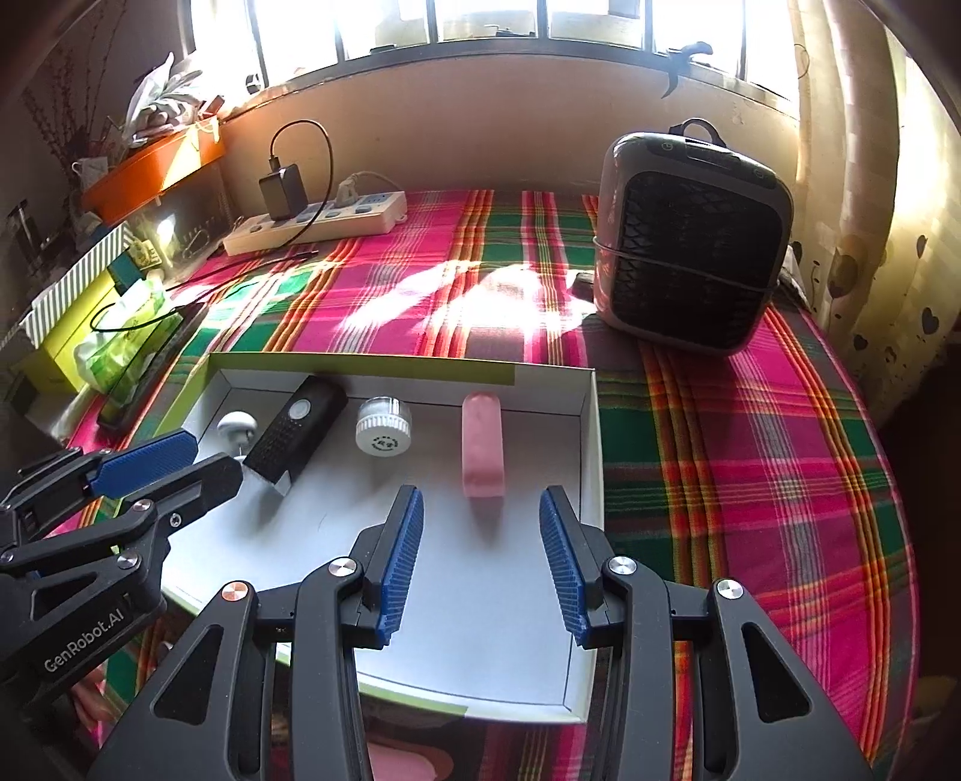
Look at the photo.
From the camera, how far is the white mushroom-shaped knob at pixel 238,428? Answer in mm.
175 mm

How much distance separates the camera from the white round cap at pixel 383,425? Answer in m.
0.162 m

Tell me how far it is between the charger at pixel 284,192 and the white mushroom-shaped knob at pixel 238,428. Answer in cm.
32.8 cm

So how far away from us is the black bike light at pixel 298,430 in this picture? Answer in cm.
16.8 cm

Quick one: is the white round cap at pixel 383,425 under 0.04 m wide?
Yes

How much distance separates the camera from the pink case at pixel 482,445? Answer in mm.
157 mm

